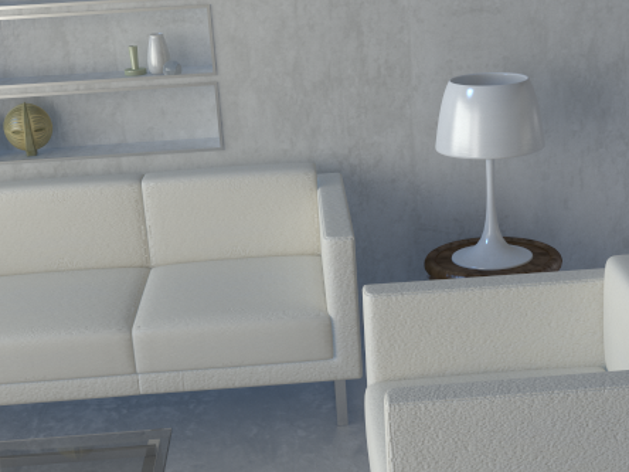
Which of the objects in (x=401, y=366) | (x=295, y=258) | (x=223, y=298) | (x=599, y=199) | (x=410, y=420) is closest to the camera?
(x=410, y=420)

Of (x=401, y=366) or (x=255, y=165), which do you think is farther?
(x=255, y=165)

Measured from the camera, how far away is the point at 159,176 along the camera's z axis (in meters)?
4.16

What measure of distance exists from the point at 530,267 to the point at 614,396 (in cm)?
157

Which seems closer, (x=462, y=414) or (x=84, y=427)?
(x=462, y=414)

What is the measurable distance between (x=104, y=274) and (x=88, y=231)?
0.51ft

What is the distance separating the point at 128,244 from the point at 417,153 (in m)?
1.03

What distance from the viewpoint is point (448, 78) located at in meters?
4.29

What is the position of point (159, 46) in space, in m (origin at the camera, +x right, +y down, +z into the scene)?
(-0.52, -0.63, 4.32)

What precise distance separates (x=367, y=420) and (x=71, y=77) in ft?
6.53

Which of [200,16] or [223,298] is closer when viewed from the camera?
[223,298]

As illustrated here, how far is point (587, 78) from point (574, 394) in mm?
2095

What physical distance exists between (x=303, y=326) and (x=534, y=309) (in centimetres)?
80

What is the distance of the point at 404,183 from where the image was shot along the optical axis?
4387 millimetres

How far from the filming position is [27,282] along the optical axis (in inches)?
160

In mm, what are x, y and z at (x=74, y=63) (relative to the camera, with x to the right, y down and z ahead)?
(-826, -591, 4460)

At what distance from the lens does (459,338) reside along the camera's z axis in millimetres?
3096

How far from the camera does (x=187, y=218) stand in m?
4.15

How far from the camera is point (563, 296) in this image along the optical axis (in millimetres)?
3075

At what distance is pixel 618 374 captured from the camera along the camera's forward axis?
8.15ft

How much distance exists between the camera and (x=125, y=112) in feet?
14.8

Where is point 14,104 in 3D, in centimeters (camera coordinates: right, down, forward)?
(-104, -45, 450)

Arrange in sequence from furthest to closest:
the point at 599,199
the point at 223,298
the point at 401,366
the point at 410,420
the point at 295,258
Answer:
the point at 599,199, the point at 295,258, the point at 223,298, the point at 401,366, the point at 410,420
